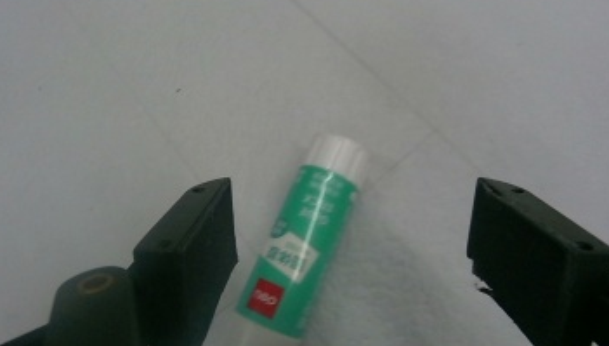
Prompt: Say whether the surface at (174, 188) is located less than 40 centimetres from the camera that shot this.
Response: Yes

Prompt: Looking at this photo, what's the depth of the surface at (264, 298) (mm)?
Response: 121 millimetres

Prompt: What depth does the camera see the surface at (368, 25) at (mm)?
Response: 181 millimetres

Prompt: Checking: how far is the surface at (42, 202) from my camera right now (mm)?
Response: 168 millimetres

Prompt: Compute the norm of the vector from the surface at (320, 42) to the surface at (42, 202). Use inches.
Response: 5.7 inches

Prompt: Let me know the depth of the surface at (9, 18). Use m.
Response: 0.204 metres

